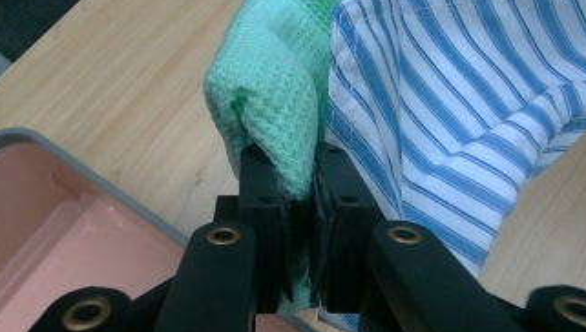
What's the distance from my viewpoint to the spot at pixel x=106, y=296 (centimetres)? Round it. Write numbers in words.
Six centimetres
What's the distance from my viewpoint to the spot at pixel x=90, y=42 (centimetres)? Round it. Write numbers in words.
Thirty-eight centimetres
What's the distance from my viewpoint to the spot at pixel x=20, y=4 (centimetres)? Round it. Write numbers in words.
One hundred forty-eight centimetres
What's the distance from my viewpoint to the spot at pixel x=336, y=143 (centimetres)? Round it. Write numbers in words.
Twelve centimetres
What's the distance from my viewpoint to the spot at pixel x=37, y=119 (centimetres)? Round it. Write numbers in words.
Thirty-four centimetres
